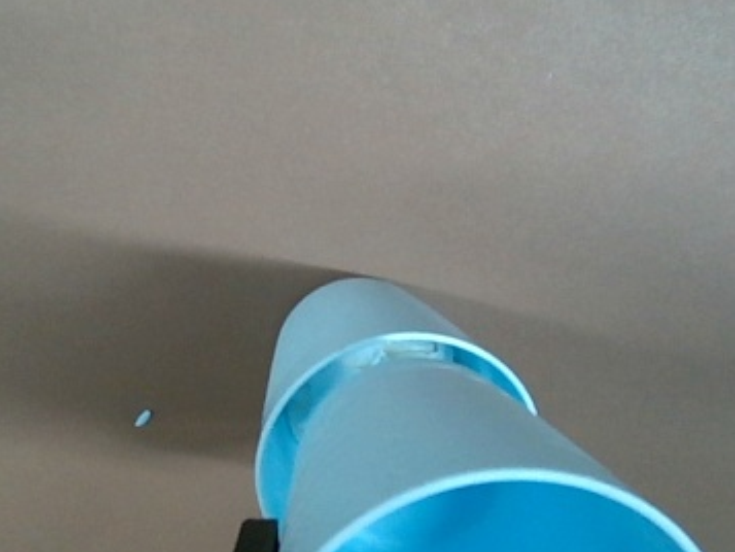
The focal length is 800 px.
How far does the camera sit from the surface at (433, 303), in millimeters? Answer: 286 mm.
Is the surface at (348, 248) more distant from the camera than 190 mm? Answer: Yes.
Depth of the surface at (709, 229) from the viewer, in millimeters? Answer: 295 mm.
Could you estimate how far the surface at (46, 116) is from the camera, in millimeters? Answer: 246 mm.
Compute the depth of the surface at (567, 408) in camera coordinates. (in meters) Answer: 0.307 m.
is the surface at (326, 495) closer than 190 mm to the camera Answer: Yes.
